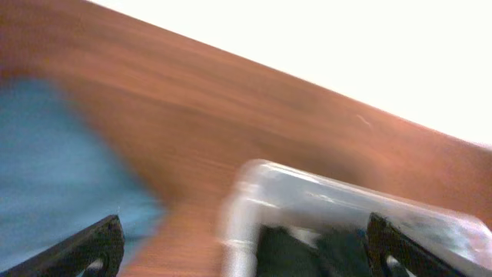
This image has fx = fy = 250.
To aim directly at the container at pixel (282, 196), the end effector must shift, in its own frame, down.
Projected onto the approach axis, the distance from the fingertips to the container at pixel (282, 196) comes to 23 cm.
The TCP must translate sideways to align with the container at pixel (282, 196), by 5 cm to the right.
